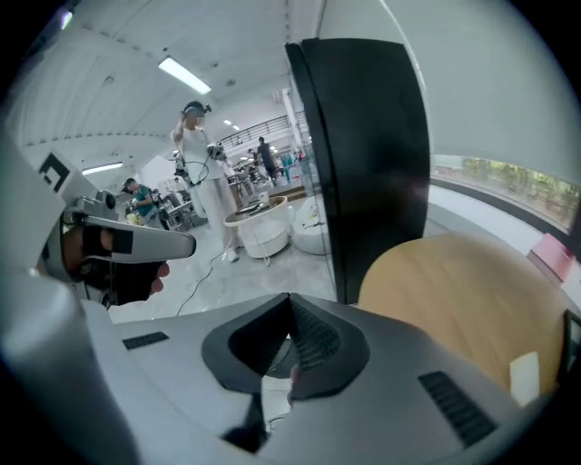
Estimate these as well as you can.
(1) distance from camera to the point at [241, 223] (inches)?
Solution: Somewhere near 38.0 in.
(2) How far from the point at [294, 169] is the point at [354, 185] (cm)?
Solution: About 299.7 cm, straight-line.
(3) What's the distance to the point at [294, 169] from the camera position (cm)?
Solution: Somewhere near 307.2 cm.
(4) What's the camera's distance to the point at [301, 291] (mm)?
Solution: That's 801 mm.
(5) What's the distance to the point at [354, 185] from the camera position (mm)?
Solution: It's roughly 361 mm from the lens.
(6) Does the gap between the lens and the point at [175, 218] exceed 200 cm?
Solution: yes
